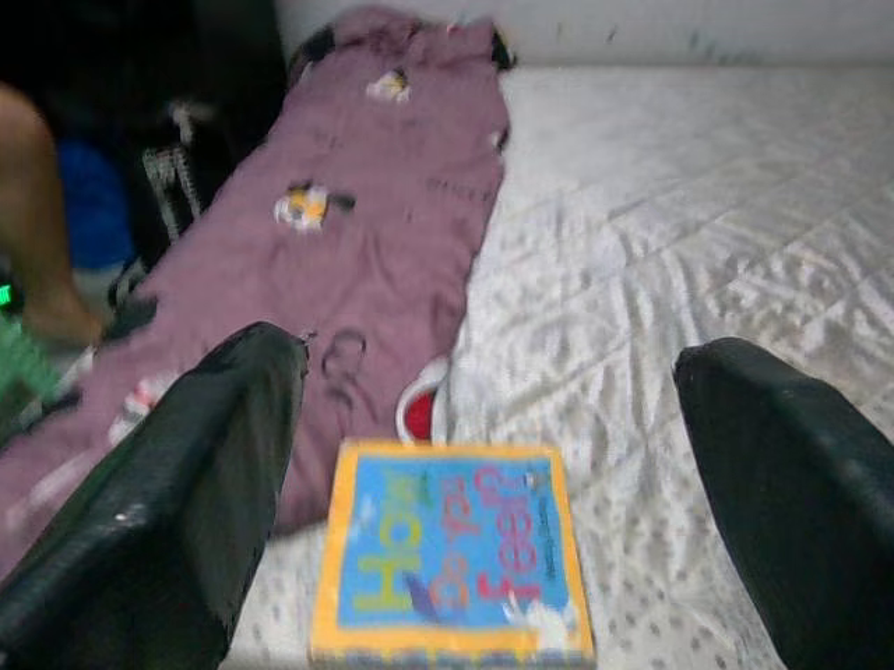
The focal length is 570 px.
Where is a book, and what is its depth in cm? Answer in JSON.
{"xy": [447, 552], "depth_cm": 41.8}
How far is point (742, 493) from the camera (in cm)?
8.2
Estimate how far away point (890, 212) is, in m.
0.768
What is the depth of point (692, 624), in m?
0.390
